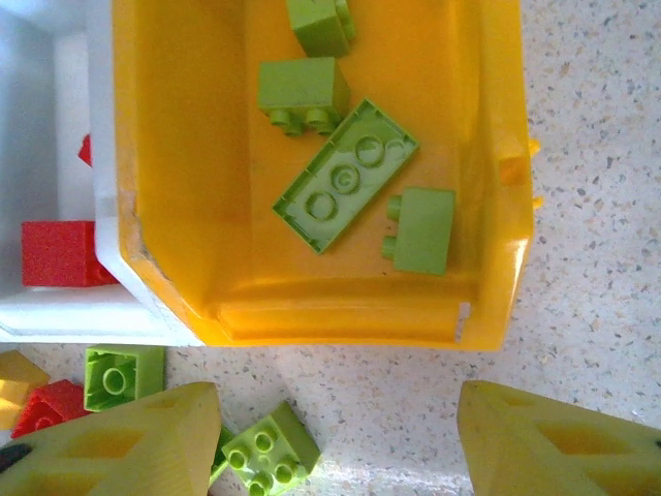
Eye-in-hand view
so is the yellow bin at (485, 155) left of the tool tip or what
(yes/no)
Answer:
no
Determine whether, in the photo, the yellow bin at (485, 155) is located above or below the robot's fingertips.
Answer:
In the photo, the yellow bin at (485, 155) is above the robot's fingertips.
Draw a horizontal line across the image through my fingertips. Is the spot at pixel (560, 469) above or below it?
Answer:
In the image, the spot at pixel (560, 469) is below the fingertips.
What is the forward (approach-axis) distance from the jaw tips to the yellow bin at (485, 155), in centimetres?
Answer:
It's 3.8 cm.
